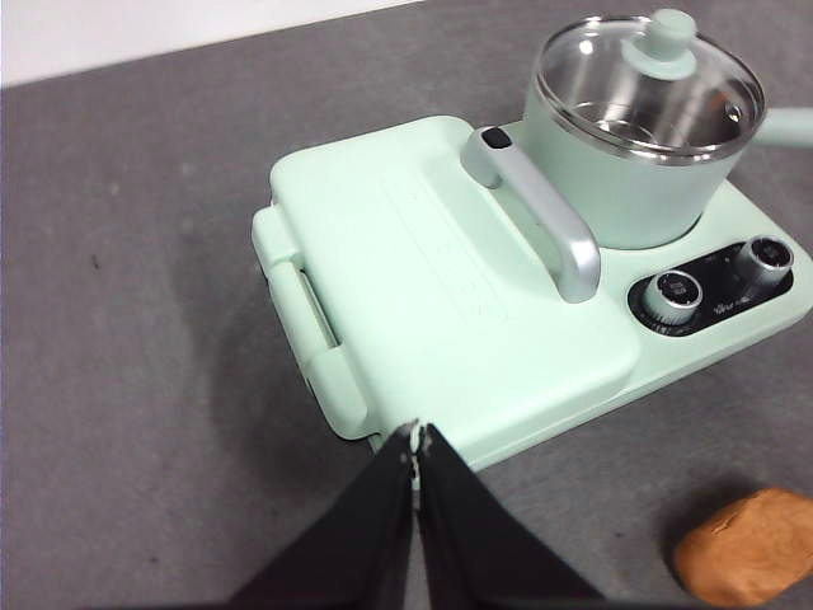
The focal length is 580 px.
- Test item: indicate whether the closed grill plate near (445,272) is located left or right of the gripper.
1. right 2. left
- 1. right
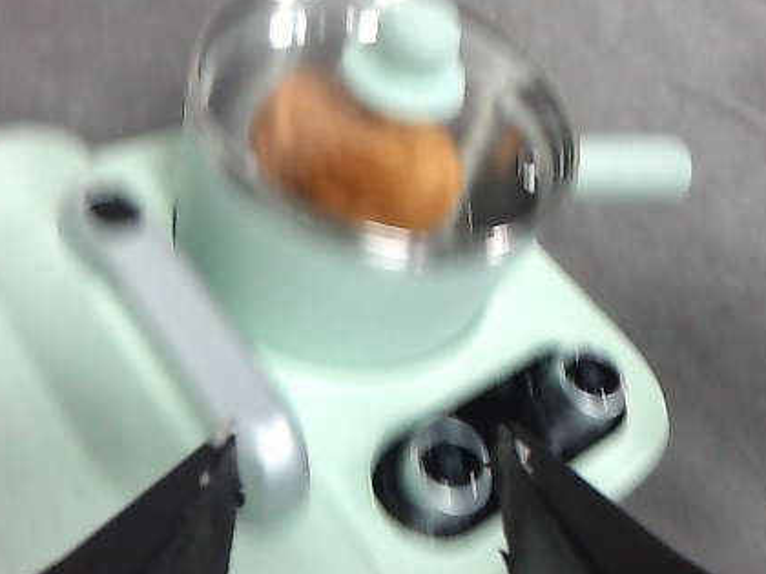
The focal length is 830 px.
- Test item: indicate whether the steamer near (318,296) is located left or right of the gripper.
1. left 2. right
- 1. left
